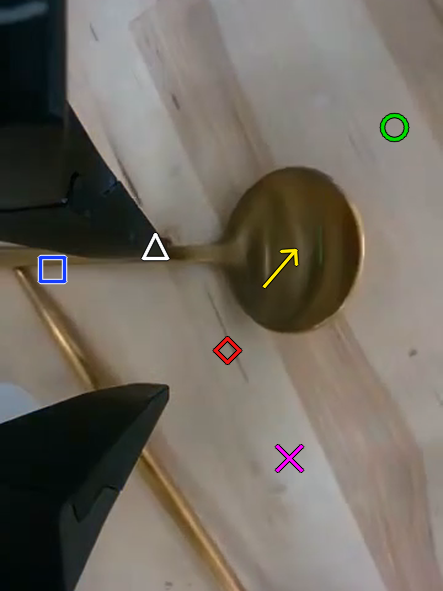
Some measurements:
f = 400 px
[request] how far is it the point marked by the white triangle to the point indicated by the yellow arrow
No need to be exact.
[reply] 3 cm
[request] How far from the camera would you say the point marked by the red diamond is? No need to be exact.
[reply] 11 cm
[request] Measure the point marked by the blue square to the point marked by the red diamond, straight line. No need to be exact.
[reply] 6 cm
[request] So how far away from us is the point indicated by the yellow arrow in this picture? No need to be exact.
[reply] 10 cm
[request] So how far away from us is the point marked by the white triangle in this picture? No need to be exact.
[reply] 9 cm
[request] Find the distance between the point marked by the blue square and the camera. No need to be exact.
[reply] 13 cm
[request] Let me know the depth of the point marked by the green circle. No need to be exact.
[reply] 9 cm
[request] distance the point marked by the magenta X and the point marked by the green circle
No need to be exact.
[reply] 9 cm
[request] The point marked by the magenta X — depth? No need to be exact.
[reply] 11 cm
